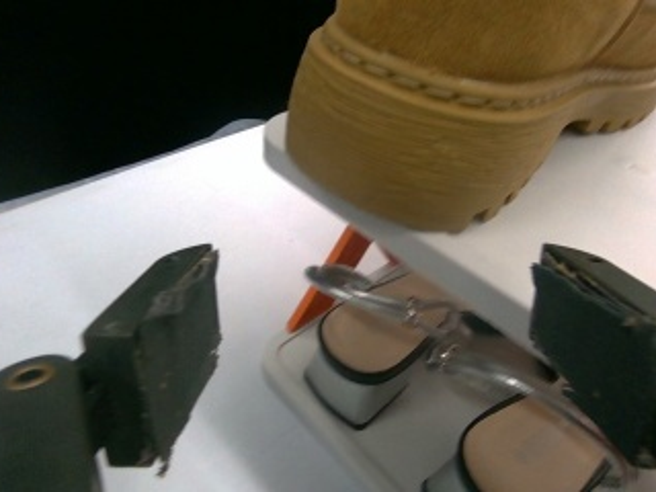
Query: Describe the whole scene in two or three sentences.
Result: A tan boot with a thick, ridged sole stands on a pale raised shelf above a white surface. Beneath the shelf are an orange strut, a shiny metallic piece and grey blocks with tan tops on a light base. Dark, worn gripper jaws show at the left and right, and the background at the upper left is black.
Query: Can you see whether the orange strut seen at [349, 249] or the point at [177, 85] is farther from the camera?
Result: the point at [177, 85]
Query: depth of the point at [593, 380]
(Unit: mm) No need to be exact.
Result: approx. 78 millimetres
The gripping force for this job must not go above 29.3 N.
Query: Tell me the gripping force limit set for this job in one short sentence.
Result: The gripping force limit is 29.3 N.
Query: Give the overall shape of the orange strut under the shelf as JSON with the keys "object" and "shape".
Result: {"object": "orange strut", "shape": "long, narrow bar"}
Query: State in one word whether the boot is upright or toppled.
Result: Upright
